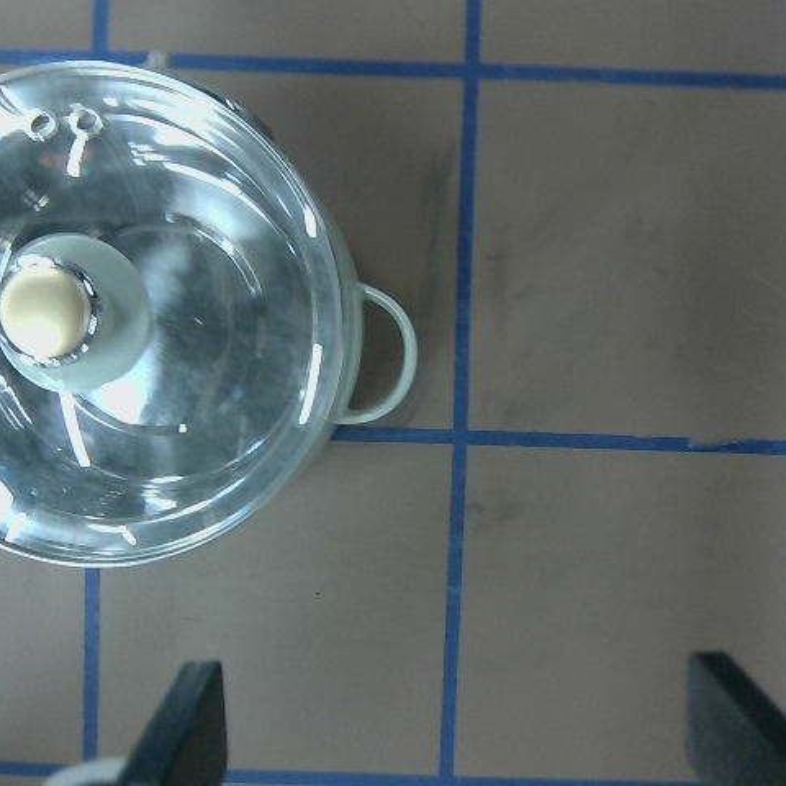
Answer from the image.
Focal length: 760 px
Input: Would you say the lid is less than 0.1 m from the gripper's fingertips? Return a boolean.
Output: false
